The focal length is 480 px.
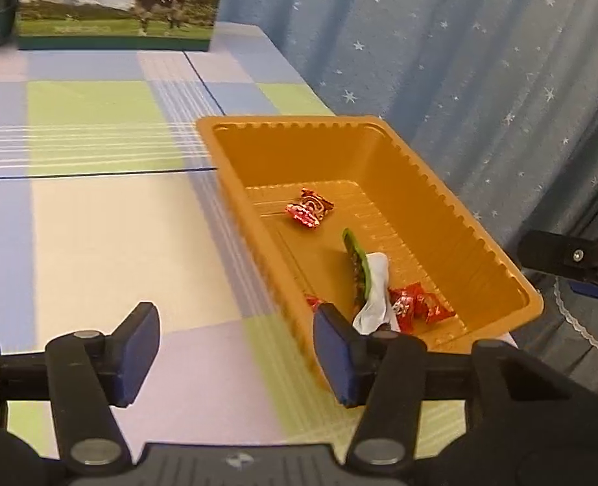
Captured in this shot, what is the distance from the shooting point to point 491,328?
334 millimetres

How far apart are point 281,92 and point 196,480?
2.036ft

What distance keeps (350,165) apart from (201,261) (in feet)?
0.697

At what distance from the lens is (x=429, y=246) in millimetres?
456

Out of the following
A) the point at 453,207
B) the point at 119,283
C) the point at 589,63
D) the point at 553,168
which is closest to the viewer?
the point at 119,283

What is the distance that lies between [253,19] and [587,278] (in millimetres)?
803

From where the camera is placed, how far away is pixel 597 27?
868 mm

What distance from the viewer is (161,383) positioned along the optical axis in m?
0.299

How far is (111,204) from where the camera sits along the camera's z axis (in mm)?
394

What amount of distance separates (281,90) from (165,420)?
1.574ft

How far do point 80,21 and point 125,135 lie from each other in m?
0.217

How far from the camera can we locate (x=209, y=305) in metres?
0.357

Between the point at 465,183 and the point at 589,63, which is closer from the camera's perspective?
the point at 589,63

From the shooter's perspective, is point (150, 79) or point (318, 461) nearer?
point (318, 461)

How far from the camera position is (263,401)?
315mm

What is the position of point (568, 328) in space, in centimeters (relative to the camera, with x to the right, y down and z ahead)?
(72.9, 24.1, 115.2)

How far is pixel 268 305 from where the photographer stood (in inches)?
14.77

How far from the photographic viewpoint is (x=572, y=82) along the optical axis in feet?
3.138

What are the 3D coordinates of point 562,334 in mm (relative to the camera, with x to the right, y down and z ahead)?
(717, 260, 1166)

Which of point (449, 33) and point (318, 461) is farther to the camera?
point (449, 33)

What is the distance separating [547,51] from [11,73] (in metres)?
1.052

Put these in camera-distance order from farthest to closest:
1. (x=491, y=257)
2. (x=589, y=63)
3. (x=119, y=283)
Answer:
(x=589, y=63)
(x=491, y=257)
(x=119, y=283)

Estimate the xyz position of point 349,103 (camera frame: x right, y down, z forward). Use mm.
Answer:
(109, -289, 988)
